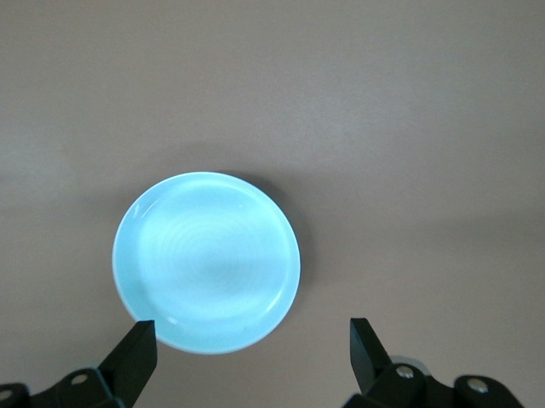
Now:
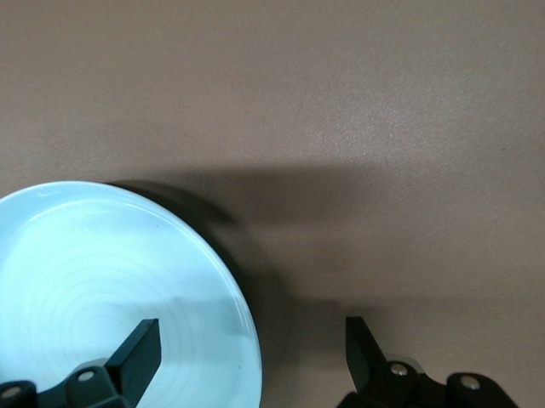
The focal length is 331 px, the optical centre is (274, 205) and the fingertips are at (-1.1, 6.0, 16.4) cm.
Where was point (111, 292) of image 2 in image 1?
[219, 237]
